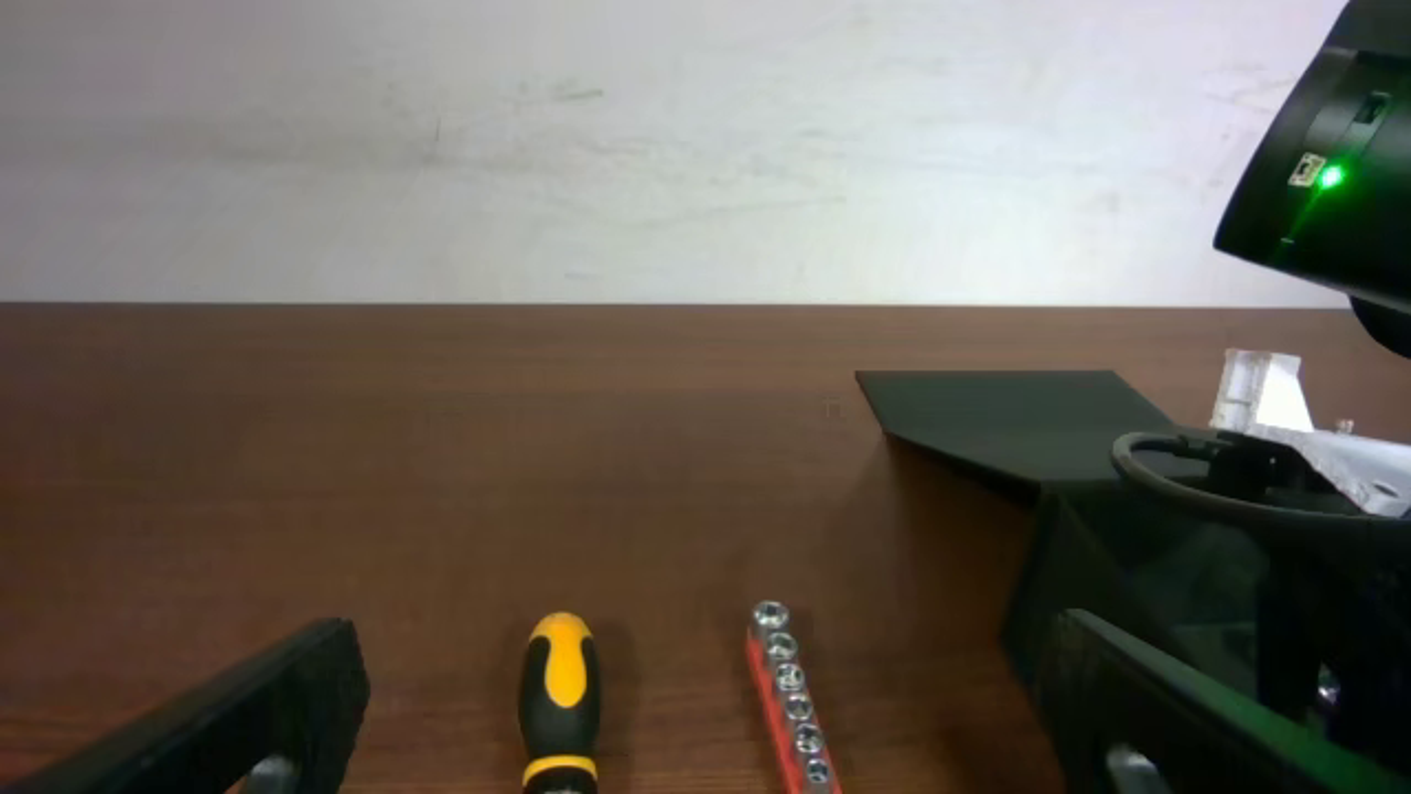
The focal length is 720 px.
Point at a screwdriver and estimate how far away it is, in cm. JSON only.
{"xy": [561, 691], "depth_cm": 25.0}
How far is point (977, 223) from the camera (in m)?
0.611
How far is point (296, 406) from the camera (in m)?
0.453
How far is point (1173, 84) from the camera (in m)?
0.566
